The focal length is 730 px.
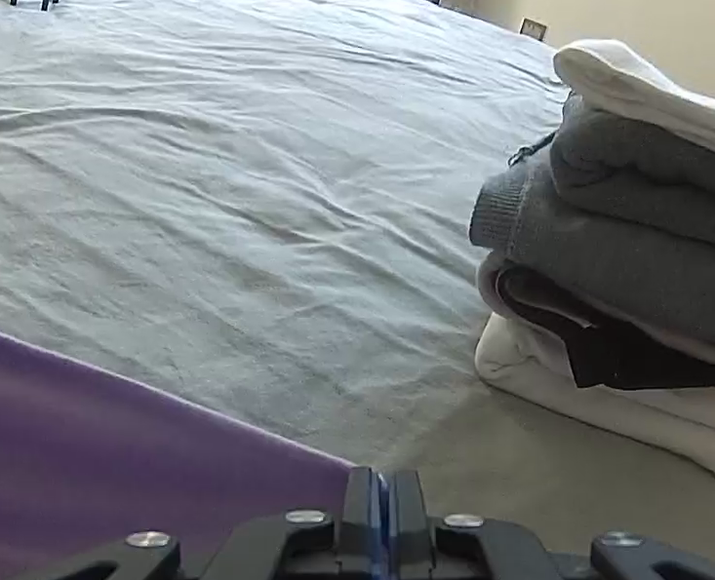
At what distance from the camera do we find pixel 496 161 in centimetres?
72.2

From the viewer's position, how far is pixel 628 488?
0.352m

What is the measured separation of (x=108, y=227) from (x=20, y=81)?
307mm

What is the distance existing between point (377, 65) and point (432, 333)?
1.957ft

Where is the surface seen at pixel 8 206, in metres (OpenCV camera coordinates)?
(-0.236, -0.058, 0.448)

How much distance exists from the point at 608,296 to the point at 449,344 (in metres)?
0.105

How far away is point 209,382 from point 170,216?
0.167 m

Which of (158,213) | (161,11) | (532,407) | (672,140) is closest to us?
(672,140)

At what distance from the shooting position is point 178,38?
874 millimetres

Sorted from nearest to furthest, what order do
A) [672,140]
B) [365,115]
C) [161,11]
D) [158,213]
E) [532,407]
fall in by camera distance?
[672,140]
[532,407]
[158,213]
[365,115]
[161,11]

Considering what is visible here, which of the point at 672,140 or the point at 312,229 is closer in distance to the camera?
the point at 672,140

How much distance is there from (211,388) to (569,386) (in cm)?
19.6

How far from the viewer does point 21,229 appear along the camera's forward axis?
1.409 feet

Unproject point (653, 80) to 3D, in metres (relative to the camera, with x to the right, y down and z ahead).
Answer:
(0.144, -0.103, 0.324)

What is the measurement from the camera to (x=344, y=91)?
0.803 metres

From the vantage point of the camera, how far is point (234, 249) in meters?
0.465

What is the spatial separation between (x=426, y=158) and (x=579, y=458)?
0.383 metres

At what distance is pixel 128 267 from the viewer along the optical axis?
0.421 meters

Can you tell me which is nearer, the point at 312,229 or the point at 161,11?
the point at 312,229

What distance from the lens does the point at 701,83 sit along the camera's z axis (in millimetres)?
2108

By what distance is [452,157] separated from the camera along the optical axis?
0.703 metres

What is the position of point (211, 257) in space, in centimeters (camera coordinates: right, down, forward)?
(-9.2, -2.0, 45.0)

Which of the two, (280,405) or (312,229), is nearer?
(280,405)
